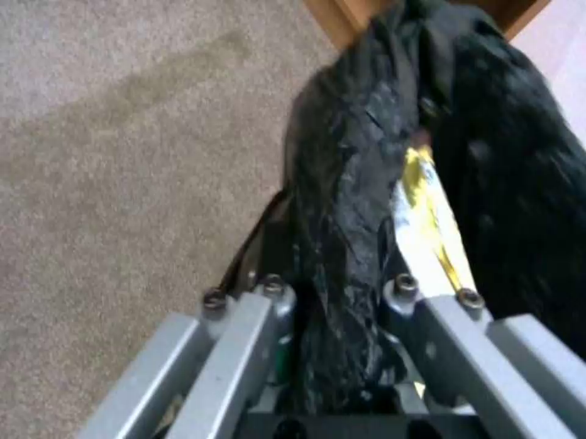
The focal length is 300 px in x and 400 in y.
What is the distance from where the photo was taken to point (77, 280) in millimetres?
276

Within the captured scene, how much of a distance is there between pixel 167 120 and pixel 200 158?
0.054 metres

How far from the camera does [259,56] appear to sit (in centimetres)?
50.5

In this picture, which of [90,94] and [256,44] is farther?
[256,44]

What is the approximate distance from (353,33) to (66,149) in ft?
1.696

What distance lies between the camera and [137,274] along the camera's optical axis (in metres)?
0.304

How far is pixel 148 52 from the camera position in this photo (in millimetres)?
394

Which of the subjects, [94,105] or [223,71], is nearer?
[94,105]

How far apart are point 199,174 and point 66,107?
0.484ft

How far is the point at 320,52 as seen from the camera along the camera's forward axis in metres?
0.602

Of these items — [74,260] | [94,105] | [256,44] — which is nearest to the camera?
[74,260]

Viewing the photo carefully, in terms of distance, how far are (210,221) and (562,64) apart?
827mm

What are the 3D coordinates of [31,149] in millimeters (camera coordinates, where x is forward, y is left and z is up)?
(290, 256, 51)

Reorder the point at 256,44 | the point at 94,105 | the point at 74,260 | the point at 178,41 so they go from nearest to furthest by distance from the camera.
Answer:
the point at 74,260
the point at 94,105
the point at 178,41
the point at 256,44

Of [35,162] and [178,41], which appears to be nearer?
[35,162]

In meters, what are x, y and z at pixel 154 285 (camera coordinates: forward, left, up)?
(0.309, 0.142, -0.052)

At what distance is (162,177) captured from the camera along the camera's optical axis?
350mm

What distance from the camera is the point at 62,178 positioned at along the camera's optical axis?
0.296m

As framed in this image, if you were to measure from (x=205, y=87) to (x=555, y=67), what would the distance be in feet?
2.593

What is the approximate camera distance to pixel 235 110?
1.449 feet

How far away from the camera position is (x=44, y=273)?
26.5cm

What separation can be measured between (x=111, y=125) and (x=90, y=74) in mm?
54

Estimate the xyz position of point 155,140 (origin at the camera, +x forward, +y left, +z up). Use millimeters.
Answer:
(361, 165, 71)
